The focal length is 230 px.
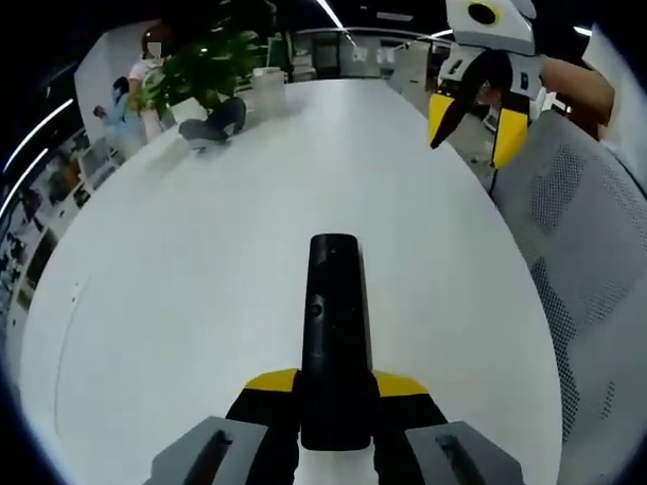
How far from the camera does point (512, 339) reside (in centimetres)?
11.3

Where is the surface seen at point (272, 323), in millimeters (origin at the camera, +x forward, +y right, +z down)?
(148, -37, 56)

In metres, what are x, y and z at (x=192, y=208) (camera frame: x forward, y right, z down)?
(0.261, -0.175, -0.048)

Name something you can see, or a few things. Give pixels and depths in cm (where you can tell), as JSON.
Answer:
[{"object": "white table", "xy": [199, 252], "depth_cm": 20.3}, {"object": "grey mesh chair", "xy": [592, 283]}, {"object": "potted plant", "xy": [204, 61]}, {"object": "remote control", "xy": [333, 315], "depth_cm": 12.4}]

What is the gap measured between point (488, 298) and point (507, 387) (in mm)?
75

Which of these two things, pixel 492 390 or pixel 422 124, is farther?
pixel 422 124

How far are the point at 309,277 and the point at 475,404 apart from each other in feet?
0.472

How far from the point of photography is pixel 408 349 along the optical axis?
0.125 meters

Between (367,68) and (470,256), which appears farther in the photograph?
(367,68)

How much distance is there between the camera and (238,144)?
1.310 feet

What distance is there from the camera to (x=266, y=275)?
177 millimetres

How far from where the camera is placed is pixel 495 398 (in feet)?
0.287

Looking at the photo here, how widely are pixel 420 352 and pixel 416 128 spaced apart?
0.435 metres

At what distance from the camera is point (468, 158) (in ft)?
5.839

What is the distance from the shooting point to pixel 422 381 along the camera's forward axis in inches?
4.31

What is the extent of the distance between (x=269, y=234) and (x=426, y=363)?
0.561 feet

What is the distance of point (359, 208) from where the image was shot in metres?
0.223

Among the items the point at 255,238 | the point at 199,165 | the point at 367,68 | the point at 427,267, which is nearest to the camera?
the point at 427,267
